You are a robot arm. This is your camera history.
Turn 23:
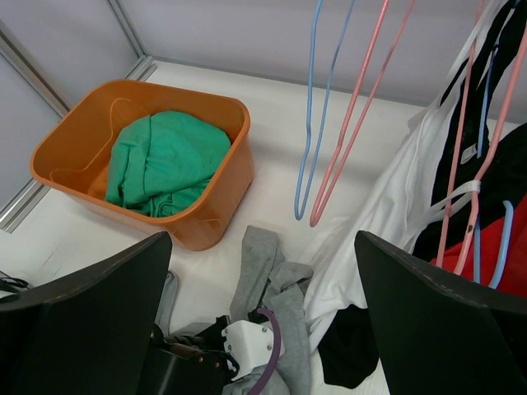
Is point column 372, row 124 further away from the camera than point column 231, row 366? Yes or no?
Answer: yes
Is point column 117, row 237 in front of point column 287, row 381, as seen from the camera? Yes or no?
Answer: no
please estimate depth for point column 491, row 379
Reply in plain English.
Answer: Point column 491, row 379 lies at roughly 2.5 in from the camera.
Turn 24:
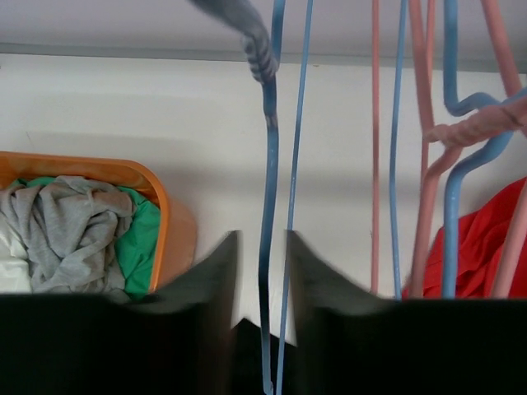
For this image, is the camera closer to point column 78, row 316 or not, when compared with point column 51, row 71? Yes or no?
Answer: yes
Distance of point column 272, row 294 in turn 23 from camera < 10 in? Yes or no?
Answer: no
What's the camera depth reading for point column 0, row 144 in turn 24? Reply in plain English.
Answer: Looking through the camera, point column 0, row 144 in turn 24 is about 24.0 in away.
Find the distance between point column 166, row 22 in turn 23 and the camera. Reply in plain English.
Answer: The distance between the lens and point column 166, row 22 in turn 23 is 34.8 in.
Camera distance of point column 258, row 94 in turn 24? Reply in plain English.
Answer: From where the picture was taken, point column 258, row 94 in turn 24 is about 22.2 in away.
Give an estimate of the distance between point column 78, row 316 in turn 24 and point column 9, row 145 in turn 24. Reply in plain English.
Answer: The distance from point column 78, row 316 in turn 24 to point column 9, row 145 in turn 24 is 29.5 in.
